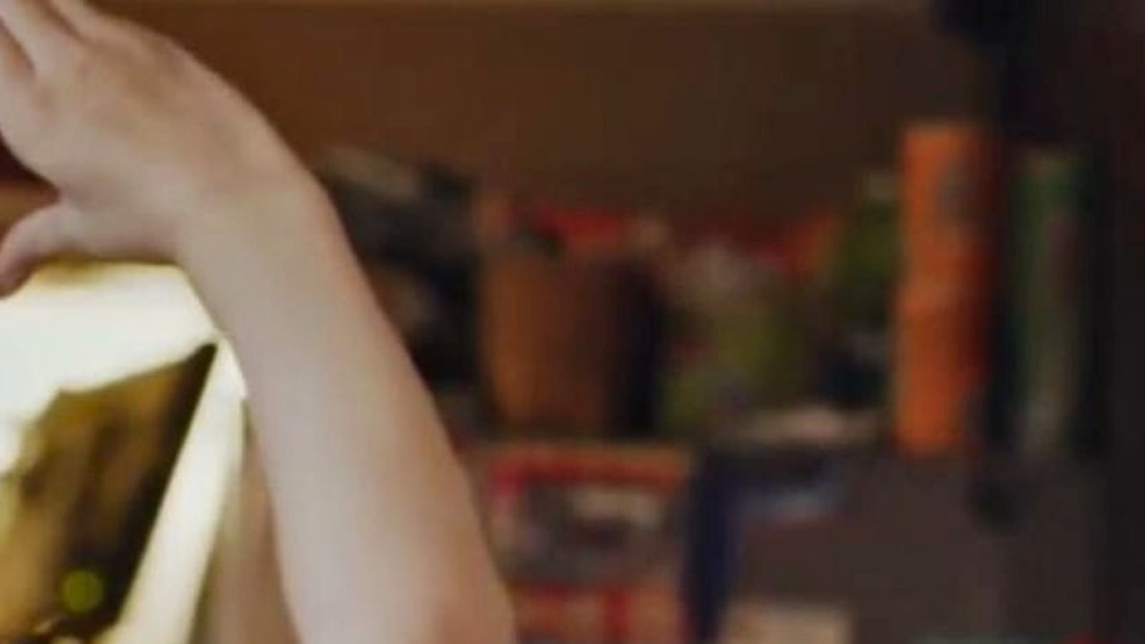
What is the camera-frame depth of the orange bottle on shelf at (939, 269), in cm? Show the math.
Edges: (948, 120), (935, 456)
True span parallel to the image plane ~ 20.0 cm
Span in pixels = sqrt((948 - 935)**2 + (456 - 120)**2) = 336 px
Focal length ~ 5950 px
Distance = focal length * true span / span in pixels = 5950 * 20.0 / 336 = 354.2 cm
